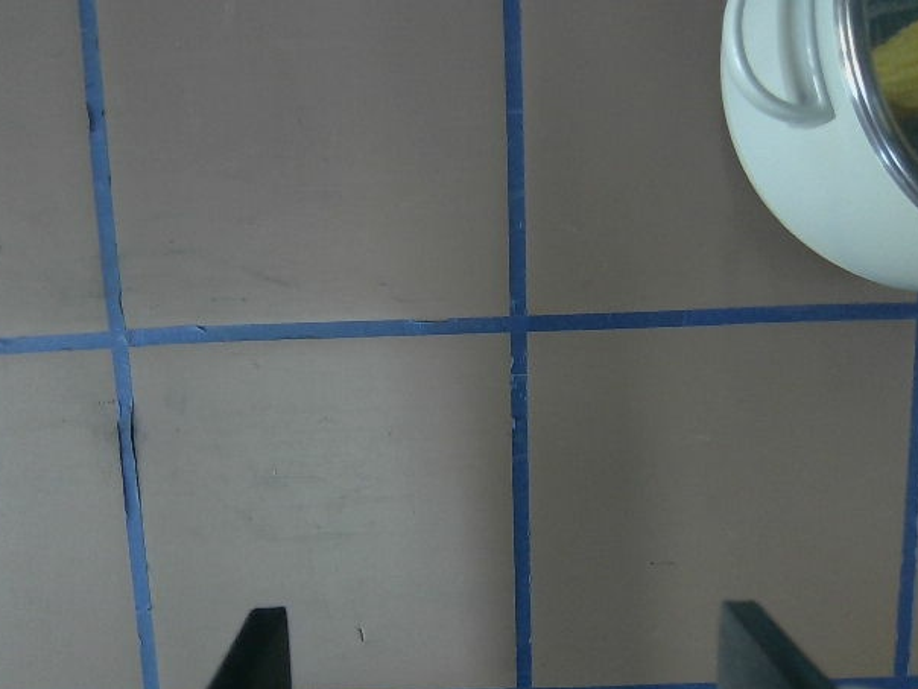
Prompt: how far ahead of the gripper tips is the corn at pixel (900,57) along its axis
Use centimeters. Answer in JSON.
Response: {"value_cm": 17.7}

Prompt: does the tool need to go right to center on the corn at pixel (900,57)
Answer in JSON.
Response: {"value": true}

